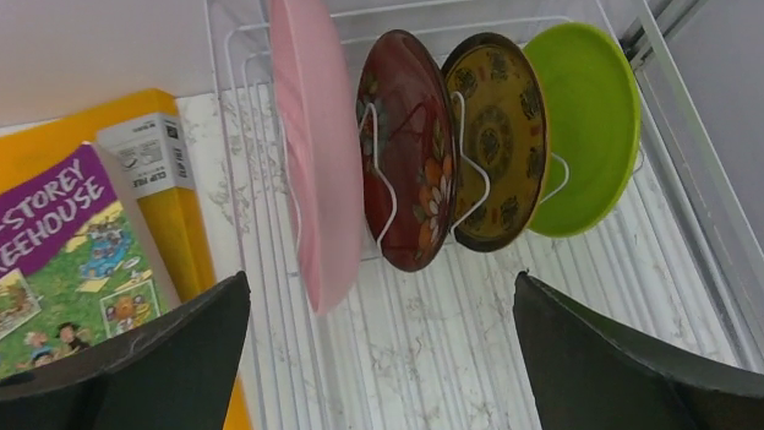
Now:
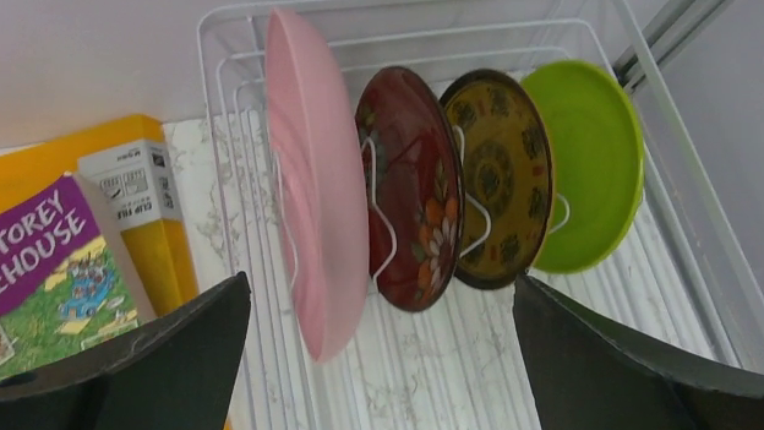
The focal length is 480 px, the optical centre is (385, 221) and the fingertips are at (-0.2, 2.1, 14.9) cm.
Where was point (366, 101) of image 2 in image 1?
[369, 68]
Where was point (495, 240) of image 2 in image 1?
[496, 204]
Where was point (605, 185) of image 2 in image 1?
[603, 145]
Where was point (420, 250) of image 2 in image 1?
[421, 211]
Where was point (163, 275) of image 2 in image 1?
[176, 239]
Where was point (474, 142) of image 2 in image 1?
[476, 109]
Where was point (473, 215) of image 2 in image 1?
[471, 176]
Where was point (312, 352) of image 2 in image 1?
[318, 313]
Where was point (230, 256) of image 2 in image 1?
[240, 223]
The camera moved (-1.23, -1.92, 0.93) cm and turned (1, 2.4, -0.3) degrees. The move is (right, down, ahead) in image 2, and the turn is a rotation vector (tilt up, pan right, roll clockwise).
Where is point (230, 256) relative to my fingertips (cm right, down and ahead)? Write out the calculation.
Same point in image 1: (240, 223)
Lens distortion: small
With the camera's turn undone = (240, 223) rotated by (-1, -2.4, 0.3) degrees = (218, 231)
Shift in y = 231 − 256 = -25 px
Pixels from centre = 231 − 221 = 10 px
Depth = (focal length × move down − pixels from centre × move ahead) / shift = (480 × (-1.92) − 10 × 0.93) / (-25) = (-921.6 − 9.3) / (-25) = -930.9 / (-25) = 37.2 cm
Right of the camera = (x − centre x) × depth / focal length = (230 − 385) × 37.2 / 480 = -12.0 cm
Down from the camera = (y − centre y) × depth / focal length = (256 − 221) × 37.2 / 480 = 2.7 cm
Offset = (right, down, depth) − fingertips = (-12.0, 2.7, 37.2) − (-0.2, 2.1, 14.9) = (-11.8, 0.6, 22.3) cm
Between the fingers? no
